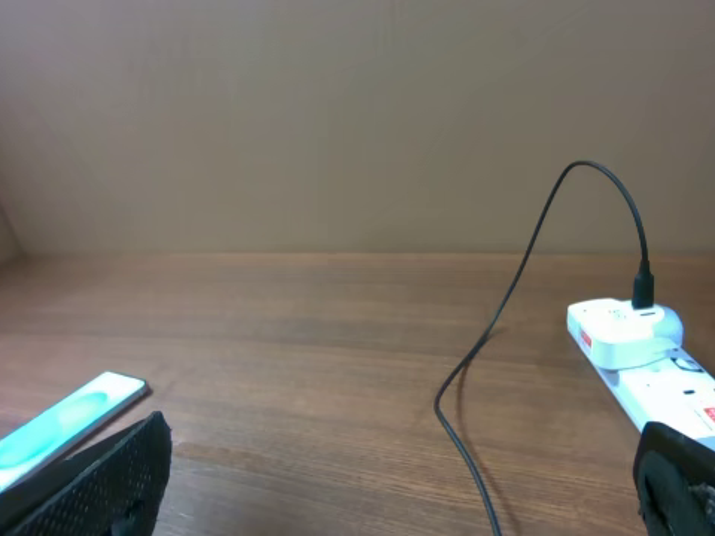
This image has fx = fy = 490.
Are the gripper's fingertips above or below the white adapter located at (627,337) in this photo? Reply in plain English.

The gripper's fingertips appear below the white adapter located at (627,337) in the photo.

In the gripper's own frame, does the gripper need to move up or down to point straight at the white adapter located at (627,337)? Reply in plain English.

For pointing at the white adapter located at (627,337), the required vertical shift in gripper coordinates is down.

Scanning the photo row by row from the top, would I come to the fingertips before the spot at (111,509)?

Yes.

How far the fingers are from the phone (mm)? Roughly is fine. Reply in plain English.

Distance from the claw tips to the phone is estimated at 439 millimetres.

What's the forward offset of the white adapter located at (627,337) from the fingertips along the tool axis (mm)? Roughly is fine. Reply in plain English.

The forward distance from the fingertips along the tool axis to the white adapter located at (627,337) is 220 millimetres.

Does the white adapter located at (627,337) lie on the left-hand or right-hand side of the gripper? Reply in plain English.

Relative to the end effector, the white adapter located at (627,337) falls on the right.

